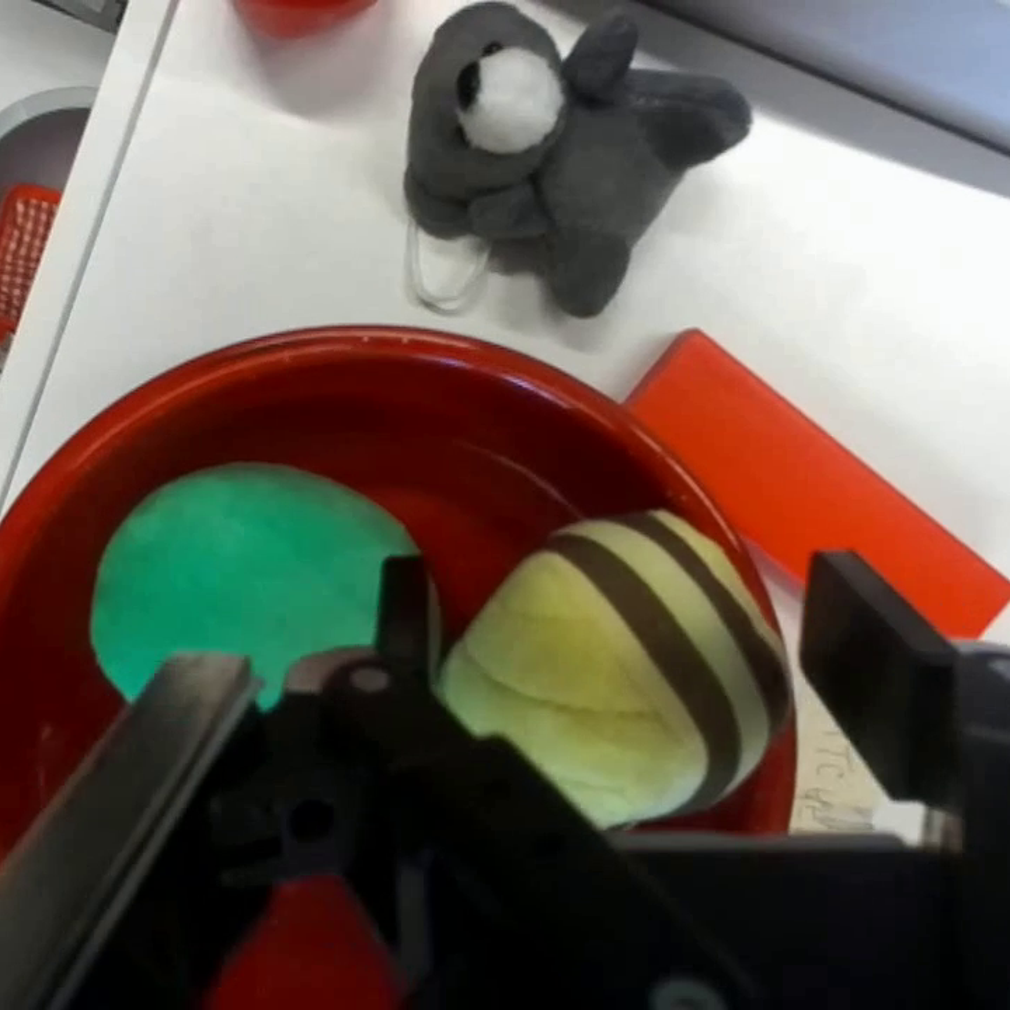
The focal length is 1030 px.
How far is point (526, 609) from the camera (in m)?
0.17
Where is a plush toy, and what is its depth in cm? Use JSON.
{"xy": [554, 142], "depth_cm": 20.1}
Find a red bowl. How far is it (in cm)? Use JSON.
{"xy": [424, 415], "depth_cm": 21.1}
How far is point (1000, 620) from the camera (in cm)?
24.0
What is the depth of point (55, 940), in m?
0.08
